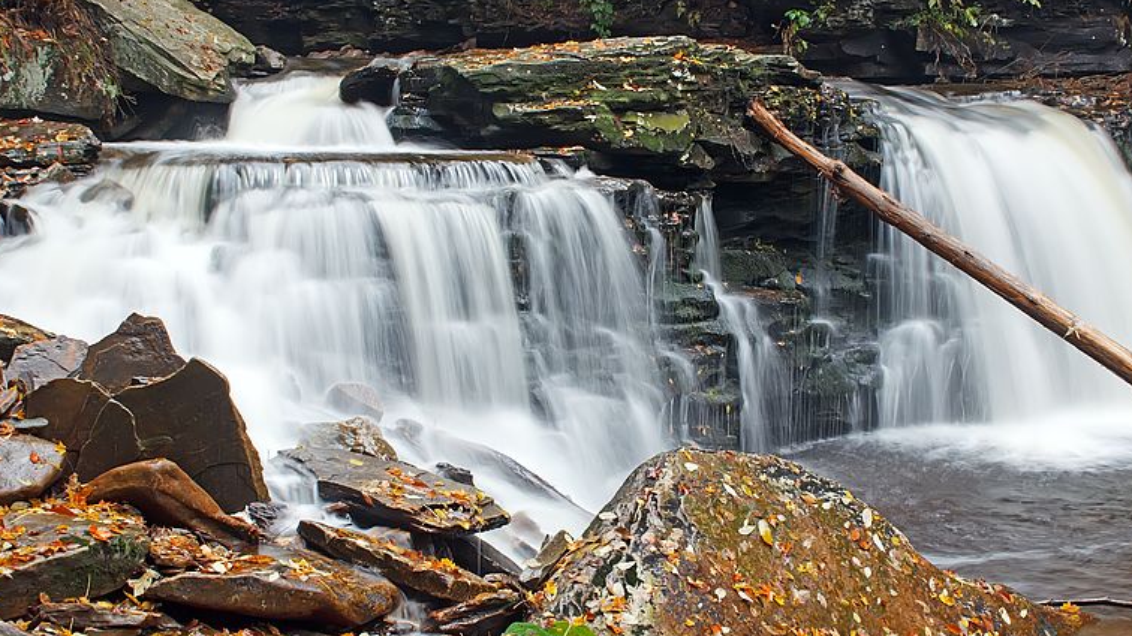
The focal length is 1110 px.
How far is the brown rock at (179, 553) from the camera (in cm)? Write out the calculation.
Opposite edges: (148, 551), (203, 551)
Physical span ≈ 22.4 cm
Span in the image = 203 − 148 = 55 px
Depth = focal length × physical span / span in the image = 1110 × 22.4 / 55 = 452.1 cm
